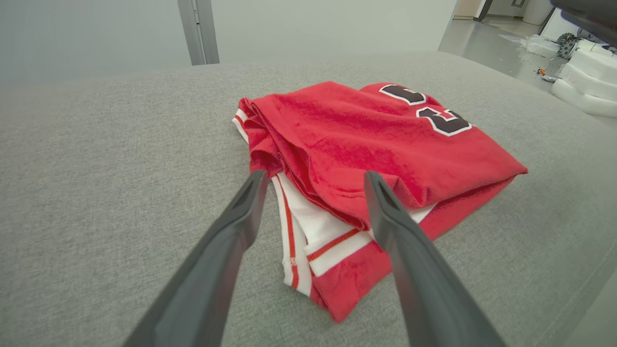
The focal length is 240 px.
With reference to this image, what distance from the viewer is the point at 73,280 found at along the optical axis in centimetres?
12.4

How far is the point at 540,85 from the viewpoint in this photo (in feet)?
5.564

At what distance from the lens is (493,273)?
0.532 feet

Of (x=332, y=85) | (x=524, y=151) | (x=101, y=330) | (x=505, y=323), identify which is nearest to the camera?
(x=101, y=330)

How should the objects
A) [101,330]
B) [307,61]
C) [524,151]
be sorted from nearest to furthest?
[101,330]
[524,151]
[307,61]

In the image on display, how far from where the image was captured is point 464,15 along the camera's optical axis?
3.604m

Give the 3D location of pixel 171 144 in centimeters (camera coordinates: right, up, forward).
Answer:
(-12.0, 1.9, 20.4)

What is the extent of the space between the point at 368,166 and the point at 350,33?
784 mm

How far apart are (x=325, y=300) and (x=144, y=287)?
10.0 centimetres

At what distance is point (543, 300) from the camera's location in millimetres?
156

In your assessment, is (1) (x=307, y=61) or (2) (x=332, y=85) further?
(1) (x=307, y=61)

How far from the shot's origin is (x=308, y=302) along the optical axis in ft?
0.439

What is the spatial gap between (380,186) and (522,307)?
0.156 metres

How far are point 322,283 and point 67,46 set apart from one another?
73.1cm

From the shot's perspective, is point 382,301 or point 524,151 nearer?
point 382,301

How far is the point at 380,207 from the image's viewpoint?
0.276 feet

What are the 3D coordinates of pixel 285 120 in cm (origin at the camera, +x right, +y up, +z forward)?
(-1.7, 3.4, 17.5)

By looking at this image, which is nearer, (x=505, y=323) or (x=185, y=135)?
(x=505, y=323)

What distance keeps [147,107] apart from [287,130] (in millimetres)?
178

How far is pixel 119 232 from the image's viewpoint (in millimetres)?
145

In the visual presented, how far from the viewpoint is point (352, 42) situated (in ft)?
2.707

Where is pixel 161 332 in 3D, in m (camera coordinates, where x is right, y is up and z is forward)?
(-0.032, -0.037, 0.050)

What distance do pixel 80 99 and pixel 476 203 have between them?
411mm
